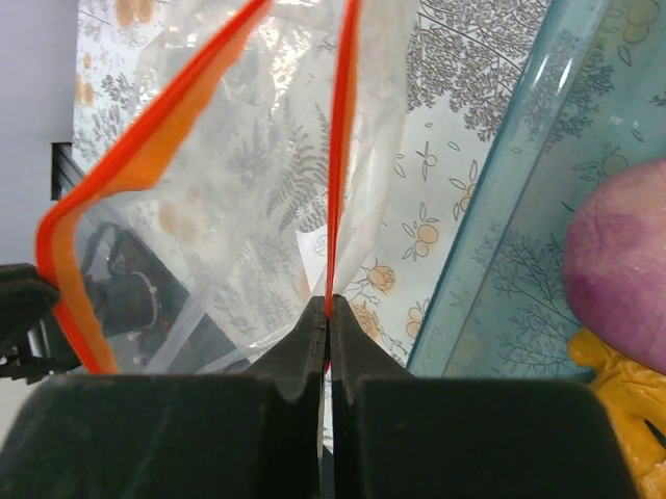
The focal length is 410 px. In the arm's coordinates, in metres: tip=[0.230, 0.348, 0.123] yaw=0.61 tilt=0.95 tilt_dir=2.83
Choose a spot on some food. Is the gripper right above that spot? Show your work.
Food: pixel (614, 265)
Where the gripper would land: (450, 266)
Gap right in the image ≈ 0.081 m
Gap up in the image ≈ 0.019 m
Image right, in the arm's axes = (cos(yaw), sin(yaw)) = (cos(0.61), sin(0.61)) = (0.820, 0.573)
Image up, in the arm's axes = (-sin(yaw), cos(yaw)) = (-0.573, 0.820)
Move = gap right * image right + gap up * image up = 0.081 * (0.820, 0.573) + 0.019 * (-0.573, 0.820) = (0.056, 0.062) m
Target = tip + move = (0.230, 0.348) + (0.056, 0.062) = (0.286, 0.410) m
Length of the move = sqrt(0.056^2 + 0.062^2) = 0.084 m
Lined up (within 0.02 m)? 0.084 >= 0.02, so no
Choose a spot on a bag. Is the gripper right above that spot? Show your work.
Bag: pixel (211, 186)
Where the gripper would land: (450, 266)
Gap right in the image ≈ -0.229 m
Gap up in the image ≈ 0.043 m
Image right, in the arm's axes = (cos(yaw), sin(yaw)) = (cos(0.61), sin(0.61)) = (0.820, 0.573)
Image up, in the arm's axes = (-sin(yaw), cos(yaw)) = (-0.573, 0.820)
Move = gap right * image right + gap up * image up = -0.229 * (0.820, 0.573) + 0.043 * (-0.573, 0.820) = (-0.212, -0.096) m
Target = tip + move = (0.230, 0.348) + (-0.212, -0.096) = (0.018, 0.252) m
Length of the move = sqrt((-0.212)^2 + (-0.096)^2) = 0.233 m
Lined up (within 0.02 m)? 0.233 >= 0.02, so no
